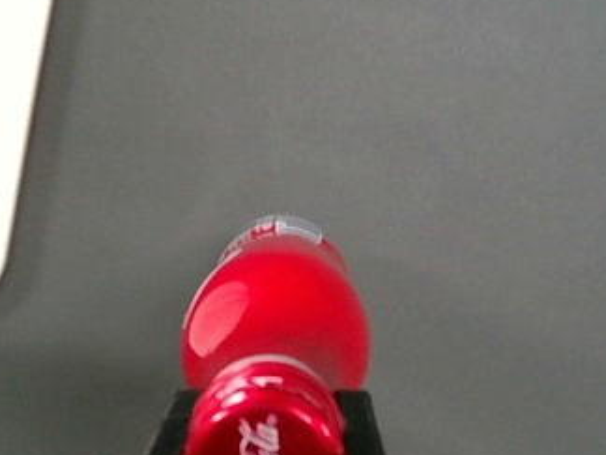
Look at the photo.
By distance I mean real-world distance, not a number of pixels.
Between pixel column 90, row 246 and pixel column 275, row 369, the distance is 0.233 meters.
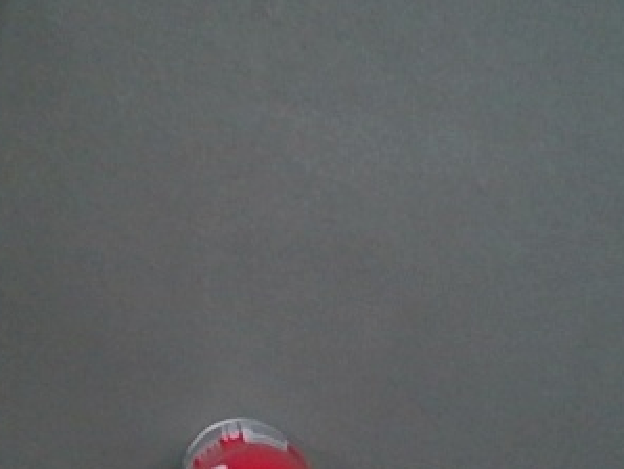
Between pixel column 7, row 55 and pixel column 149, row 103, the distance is 0.060 meters.
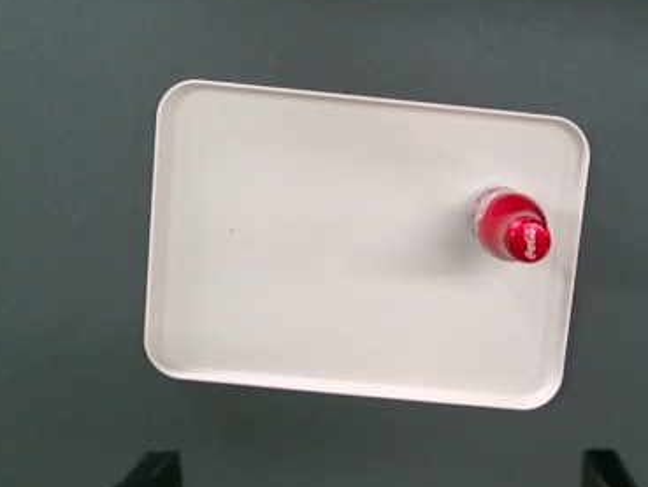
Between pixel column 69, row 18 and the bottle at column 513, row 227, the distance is 0.415 meters.
